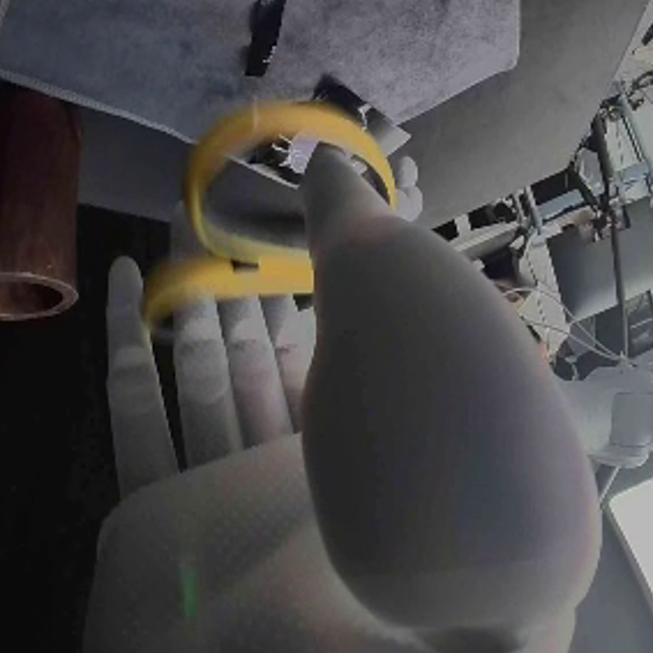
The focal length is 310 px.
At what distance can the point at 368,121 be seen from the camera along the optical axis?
278 millimetres

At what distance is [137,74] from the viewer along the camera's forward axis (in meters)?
0.165

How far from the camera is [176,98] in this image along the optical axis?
19.7 cm

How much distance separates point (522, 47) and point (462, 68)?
71mm

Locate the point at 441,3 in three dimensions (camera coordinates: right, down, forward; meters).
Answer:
(0.083, -0.190, 0.168)

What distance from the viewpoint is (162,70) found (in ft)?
0.559

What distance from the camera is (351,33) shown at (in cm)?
18.5

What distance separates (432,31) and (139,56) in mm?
220

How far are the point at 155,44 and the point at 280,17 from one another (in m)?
0.083

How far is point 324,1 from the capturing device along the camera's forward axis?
0.157 m

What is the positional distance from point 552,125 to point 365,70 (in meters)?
0.360

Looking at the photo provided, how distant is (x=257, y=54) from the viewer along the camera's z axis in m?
0.179

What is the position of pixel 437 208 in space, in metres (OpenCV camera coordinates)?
(0.221, -0.187, 0.576)

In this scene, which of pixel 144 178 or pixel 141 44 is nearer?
pixel 141 44

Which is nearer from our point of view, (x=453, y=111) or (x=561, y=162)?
(x=453, y=111)

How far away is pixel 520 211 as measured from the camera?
1386mm

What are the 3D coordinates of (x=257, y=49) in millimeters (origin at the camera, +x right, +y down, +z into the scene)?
(-51, -150, 176)

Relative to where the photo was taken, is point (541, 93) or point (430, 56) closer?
point (430, 56)

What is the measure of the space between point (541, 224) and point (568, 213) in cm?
20.2

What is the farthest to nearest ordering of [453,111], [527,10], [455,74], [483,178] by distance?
[483,178] → [453,111] → [455,74] → [527,10]

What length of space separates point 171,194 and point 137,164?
6.1 cm

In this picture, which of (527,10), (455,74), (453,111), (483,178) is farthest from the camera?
(483,178)

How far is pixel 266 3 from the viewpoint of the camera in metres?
0.146
